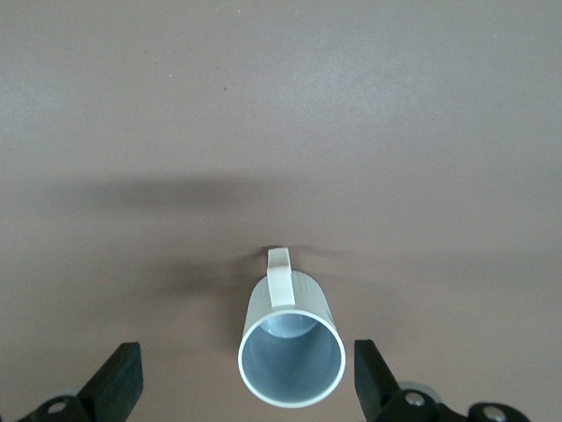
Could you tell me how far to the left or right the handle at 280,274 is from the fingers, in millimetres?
Right: 18 mm.
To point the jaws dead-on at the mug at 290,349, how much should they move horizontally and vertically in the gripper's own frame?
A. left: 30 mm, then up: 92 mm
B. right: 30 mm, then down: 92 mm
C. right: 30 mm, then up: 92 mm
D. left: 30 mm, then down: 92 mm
B. right: 30 mm, then down: 92 mm
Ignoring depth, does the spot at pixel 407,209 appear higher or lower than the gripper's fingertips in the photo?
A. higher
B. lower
A. higher
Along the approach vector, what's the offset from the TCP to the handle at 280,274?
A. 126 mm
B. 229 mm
A. 126 mm
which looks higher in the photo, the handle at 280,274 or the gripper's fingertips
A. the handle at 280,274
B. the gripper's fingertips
A. the handle at 280,274
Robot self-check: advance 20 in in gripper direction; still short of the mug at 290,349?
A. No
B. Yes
A. No
